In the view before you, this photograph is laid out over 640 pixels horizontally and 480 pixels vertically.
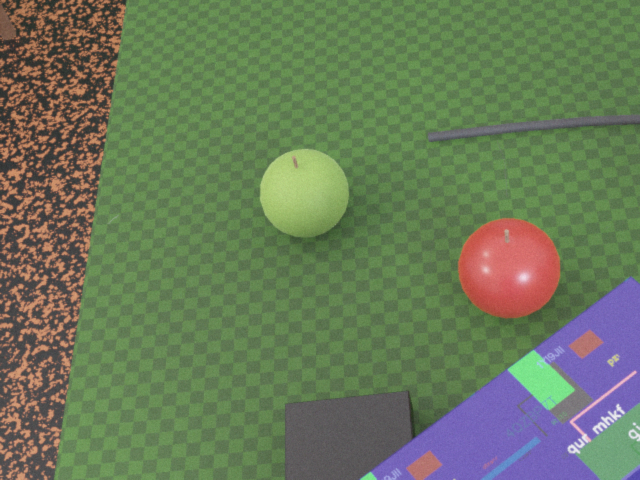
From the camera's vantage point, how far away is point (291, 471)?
62.2 cm

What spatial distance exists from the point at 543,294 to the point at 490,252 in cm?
4.1

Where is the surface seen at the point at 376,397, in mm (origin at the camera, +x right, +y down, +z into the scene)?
(33, 93, 640)

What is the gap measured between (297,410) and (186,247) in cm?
17.2

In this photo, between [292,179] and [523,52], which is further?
[523,52]

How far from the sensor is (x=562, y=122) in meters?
0.762

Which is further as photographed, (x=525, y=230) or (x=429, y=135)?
(x=429, y=135)

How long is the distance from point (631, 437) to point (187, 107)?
1.746ft

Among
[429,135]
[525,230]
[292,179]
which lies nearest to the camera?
[525,230]

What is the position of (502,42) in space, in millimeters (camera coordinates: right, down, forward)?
(139, -150, 827)

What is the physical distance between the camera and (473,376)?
2.179 ft

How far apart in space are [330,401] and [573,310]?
6.47 inches

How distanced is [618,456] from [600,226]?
1.136 feet

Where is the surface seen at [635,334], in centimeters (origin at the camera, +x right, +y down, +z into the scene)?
(12.0, 3.6, 41.4)

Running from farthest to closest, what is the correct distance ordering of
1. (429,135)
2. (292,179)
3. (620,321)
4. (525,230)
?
(429,135), (292,179), (525,230), (620,321)

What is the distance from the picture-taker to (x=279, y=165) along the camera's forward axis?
2.366ft

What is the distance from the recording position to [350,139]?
79.6 centimetres

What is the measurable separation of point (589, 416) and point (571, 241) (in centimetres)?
32.5

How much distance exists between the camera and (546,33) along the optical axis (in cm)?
82.5

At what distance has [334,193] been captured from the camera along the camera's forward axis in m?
0.715

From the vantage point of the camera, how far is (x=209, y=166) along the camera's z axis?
2.640 feet

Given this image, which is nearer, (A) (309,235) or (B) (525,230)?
(B) (525,230)

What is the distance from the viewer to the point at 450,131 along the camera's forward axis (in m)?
0.775
